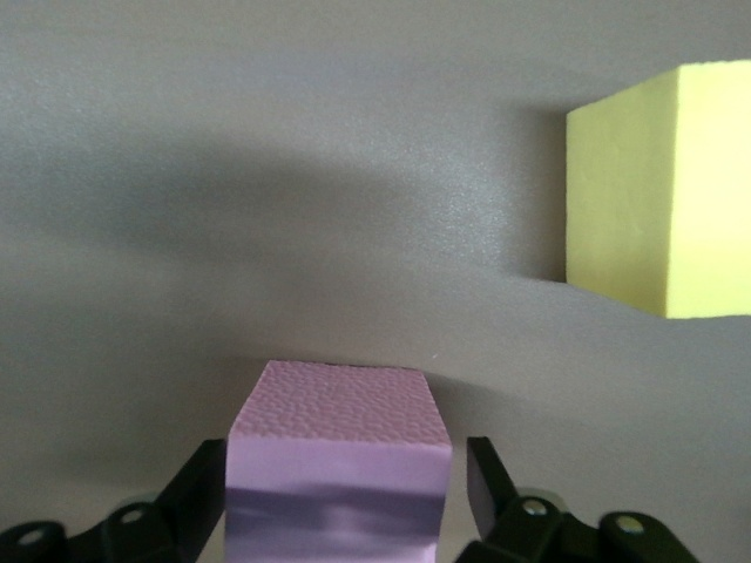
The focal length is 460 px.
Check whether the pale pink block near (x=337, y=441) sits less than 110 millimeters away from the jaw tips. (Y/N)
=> Y.
